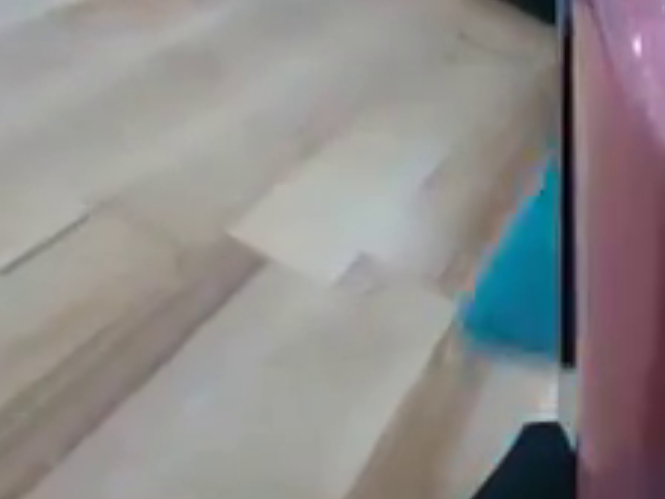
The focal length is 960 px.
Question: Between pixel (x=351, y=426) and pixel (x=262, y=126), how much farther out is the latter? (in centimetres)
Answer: Roughly 12.5 centimeters

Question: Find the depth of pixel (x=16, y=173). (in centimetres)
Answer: Roughly 35.2 centimeters

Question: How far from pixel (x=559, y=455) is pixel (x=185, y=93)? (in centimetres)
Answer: Roughly 35.9 centimeters

